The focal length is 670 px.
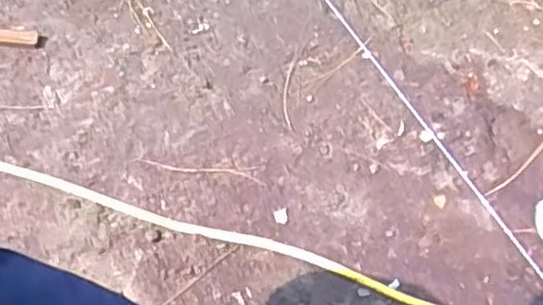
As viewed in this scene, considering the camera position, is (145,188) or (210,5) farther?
(210,5)

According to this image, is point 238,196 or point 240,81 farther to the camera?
point 240,81

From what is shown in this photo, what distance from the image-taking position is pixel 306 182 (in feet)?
2.41

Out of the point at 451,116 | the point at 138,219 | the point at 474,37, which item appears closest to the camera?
the point at 138,219

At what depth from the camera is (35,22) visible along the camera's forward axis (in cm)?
79.5

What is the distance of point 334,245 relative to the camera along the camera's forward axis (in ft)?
2.30

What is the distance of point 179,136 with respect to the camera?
29.27 inches

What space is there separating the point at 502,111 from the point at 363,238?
10.11 inches

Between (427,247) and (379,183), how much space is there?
0.287ft

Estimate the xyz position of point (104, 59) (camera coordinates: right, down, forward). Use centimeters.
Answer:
(-19.2, -10.8, 78.2)

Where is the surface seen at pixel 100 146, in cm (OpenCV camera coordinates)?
(-18.3, -0.7, 72.7)

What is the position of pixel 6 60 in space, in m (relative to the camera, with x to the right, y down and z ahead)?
(-0.295, -0.103, 0.756)

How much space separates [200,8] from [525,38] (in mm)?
430

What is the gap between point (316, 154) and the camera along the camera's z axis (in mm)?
753

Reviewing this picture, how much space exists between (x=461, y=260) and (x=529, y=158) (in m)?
0.17

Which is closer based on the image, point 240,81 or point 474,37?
point 240,81

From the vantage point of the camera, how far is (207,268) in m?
0.67

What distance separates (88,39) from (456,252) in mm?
482

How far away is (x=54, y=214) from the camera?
2.234 feet

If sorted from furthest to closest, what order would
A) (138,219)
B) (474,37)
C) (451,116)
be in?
(474,37) > (451,116) > (138,219)

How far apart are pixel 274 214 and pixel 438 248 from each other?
0.18 m

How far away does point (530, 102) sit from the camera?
831 millimetres

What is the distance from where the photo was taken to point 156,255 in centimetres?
67.1
